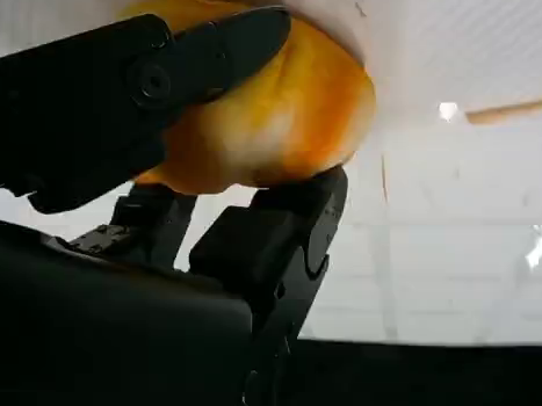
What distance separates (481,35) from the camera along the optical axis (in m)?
0.133

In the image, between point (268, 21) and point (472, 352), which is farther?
point (472, 352)

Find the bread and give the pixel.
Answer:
[283,118]

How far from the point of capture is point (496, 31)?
5.17 inches

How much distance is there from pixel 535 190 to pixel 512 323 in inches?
9.20

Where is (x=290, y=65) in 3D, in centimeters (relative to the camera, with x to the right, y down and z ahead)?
(0.5, -3.3, 11.0)

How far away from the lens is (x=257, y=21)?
3.90 inches

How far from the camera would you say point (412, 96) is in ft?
0.525

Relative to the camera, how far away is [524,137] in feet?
0.566

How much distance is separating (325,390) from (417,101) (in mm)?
785

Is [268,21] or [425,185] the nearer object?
[268,21]

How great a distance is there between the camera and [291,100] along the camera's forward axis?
0.110 m

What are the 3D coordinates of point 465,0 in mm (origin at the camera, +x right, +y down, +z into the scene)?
(53, -56, 124)

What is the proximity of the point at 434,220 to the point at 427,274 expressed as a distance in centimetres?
8.4

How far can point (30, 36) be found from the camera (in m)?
0.155

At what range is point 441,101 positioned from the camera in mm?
160

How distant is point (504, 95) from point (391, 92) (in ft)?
0.122

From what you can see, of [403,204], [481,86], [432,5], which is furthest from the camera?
[403,204]
